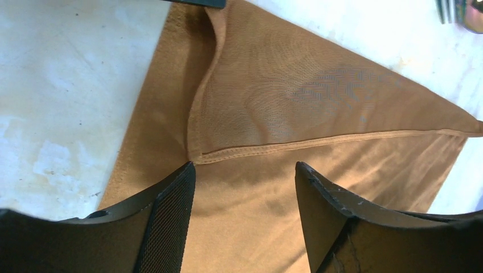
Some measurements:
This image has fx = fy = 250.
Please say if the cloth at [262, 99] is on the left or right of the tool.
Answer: Right
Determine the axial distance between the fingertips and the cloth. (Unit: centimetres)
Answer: Roughly 4.9 cm
